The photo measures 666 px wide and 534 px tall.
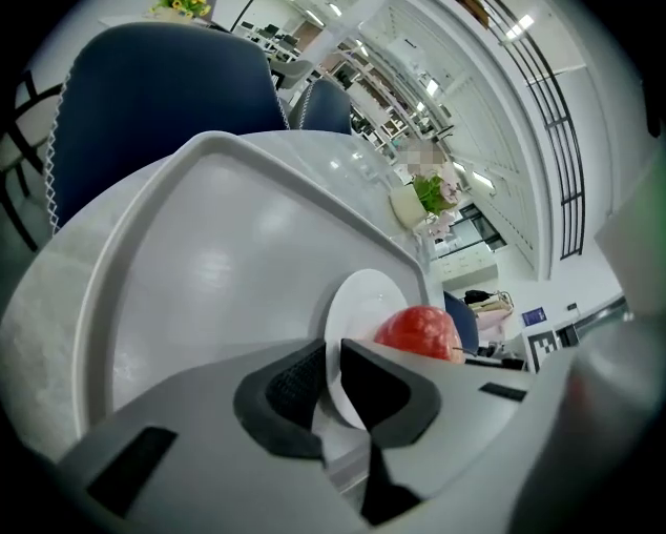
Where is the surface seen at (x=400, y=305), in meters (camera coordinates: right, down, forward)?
(0.080, 0.046, 0.177)

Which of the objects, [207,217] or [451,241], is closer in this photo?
[207,217]

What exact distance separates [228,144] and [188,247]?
94mm

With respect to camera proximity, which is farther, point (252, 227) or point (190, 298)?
point (252, 227)

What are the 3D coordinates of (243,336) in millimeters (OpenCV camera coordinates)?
(-52, 40, 80)

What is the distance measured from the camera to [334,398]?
102 mm

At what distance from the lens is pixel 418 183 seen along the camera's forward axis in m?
0.375

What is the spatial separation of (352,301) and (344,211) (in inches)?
4.08

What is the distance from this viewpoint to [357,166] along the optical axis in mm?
355

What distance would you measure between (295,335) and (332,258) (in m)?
0.081

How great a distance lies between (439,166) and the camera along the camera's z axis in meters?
0.316

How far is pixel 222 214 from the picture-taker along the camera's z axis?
0.092 meters

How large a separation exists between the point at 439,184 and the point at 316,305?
1.387 ft

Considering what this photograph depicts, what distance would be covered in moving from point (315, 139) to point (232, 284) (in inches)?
12.55

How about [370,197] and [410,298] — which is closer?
[410,298]

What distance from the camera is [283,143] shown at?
0.613 feet

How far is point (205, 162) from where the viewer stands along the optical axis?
0.089 m

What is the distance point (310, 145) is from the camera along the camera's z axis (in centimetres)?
23.6

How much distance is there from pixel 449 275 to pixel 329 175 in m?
4.236

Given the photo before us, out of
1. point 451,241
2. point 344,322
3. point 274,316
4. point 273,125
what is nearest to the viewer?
point 274,316

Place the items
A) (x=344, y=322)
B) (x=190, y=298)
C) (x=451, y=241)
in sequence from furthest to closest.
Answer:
1. (x=451, y=241)
2. (x=344, y=322)
3. (x=190, y=298)

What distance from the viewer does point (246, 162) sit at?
11.3cm

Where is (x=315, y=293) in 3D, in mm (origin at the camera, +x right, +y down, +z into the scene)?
(-14, 22, 128)
